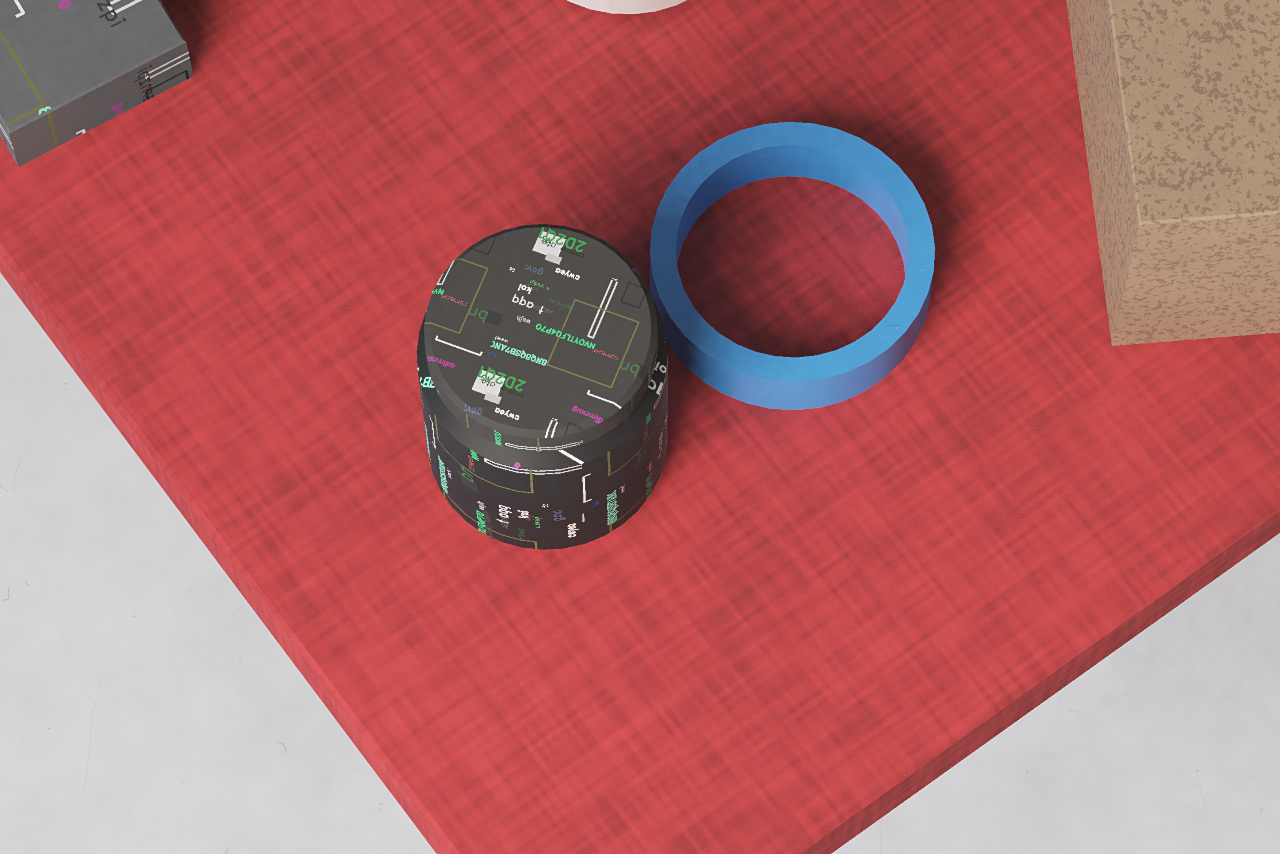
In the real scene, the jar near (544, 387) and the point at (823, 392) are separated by 0.13 meters, point to point.
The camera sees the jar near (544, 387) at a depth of 1.45 meters.
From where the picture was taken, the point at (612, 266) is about 1.46 meters away.
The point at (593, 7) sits 1.60 meters from the camera.
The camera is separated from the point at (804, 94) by 1.59 meters.
